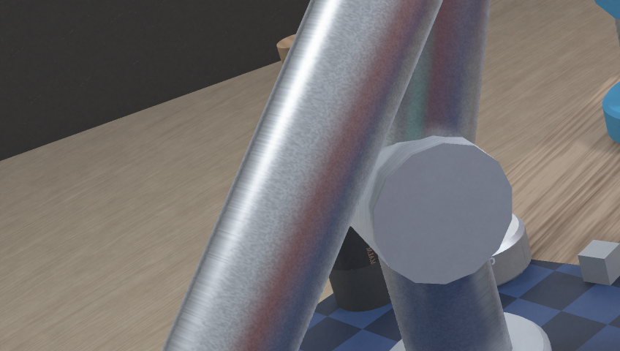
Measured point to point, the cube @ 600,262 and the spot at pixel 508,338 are 14 centimeters apart.
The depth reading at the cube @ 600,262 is 107 centimeters.
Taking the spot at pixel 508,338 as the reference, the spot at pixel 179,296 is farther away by 244 centimeters.
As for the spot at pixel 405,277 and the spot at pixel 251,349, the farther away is the spot at pixel 405,277.
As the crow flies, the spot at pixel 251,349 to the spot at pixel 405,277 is 17 centimeters.
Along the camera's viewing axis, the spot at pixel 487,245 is 89 centimeters out.
